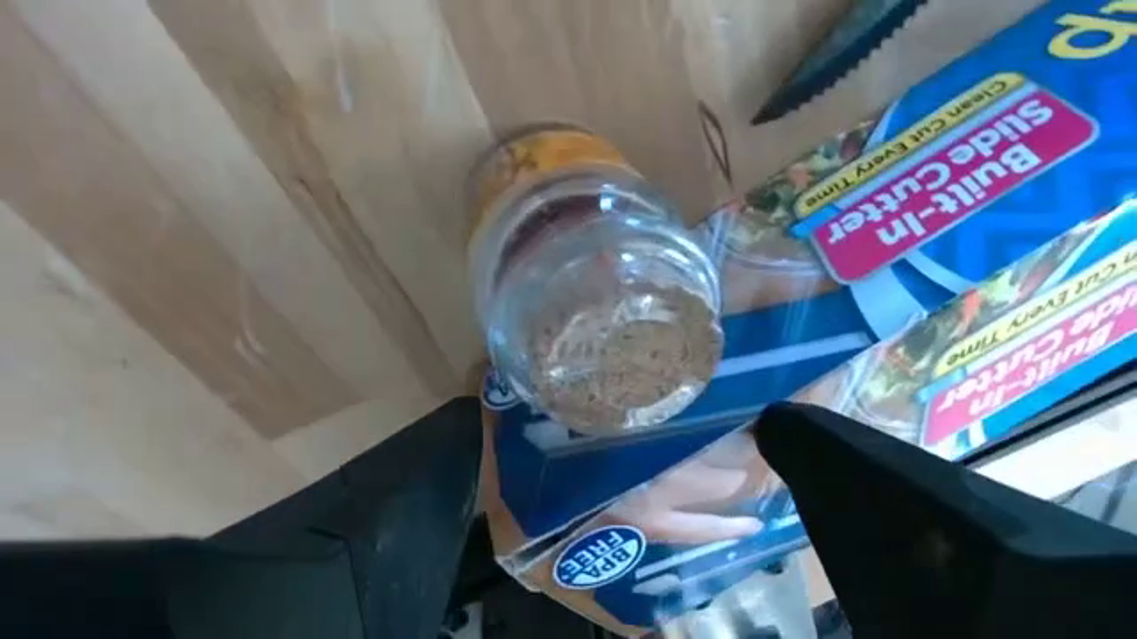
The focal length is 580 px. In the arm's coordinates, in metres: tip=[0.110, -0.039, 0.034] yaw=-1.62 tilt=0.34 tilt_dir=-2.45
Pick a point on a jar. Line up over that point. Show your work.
Jar: at (597, 302)
Going straight down, the gripper lands at: (635, 421)
Offset right in the picture ≈ -0.011 m
Offset up in the picture ≈ 0.034 m
Picture right, in the arm's axes = (cos(yaw), sin(yaw)) = (cos(-1.62), sin(-1.62)) = (-0.049, -0.999)
Picture up, in the arm's axes = (-sin(yaw), cos(yaw)) = (0.999, -0.049)
Move = offset right × picture right + offset up × picture up = -0.011 × (-0.049, -0.999) + 0.034 × (0.999, -0.049) = (0.035, 0.009) m
New position = tip + move = (0.110, -0.039) + (0.035, 0.009) = (0.145, -0.030) m
Length of the move = √(0.035² + 0.009²) = 0.036 m
Lined up before the move (within 0.02 m)? 0.036 ≥ 0.02, so no
